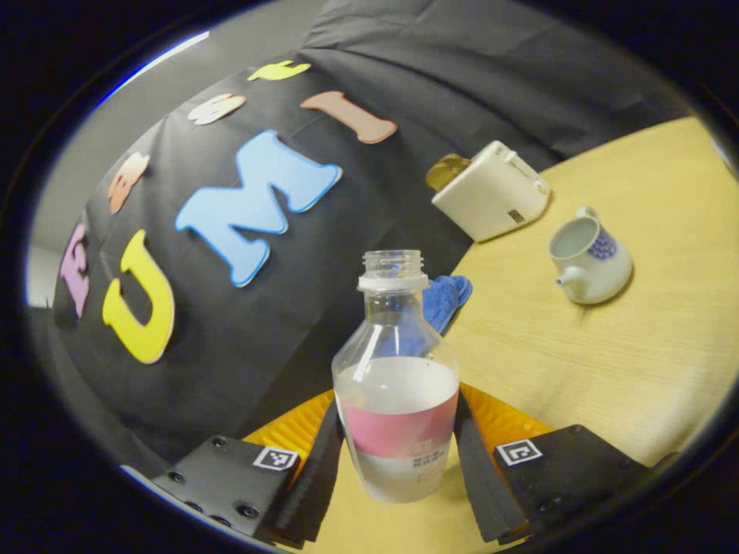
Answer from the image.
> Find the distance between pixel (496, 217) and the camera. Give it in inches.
About 16.1 inches
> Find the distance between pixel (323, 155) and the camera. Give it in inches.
About 21.3 inches
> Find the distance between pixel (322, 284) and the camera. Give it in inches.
About 20.3 inches
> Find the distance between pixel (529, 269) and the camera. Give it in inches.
About 12.2 inches
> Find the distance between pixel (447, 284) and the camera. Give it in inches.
About 17.6 inches
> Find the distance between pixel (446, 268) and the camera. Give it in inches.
About 22.4 inches
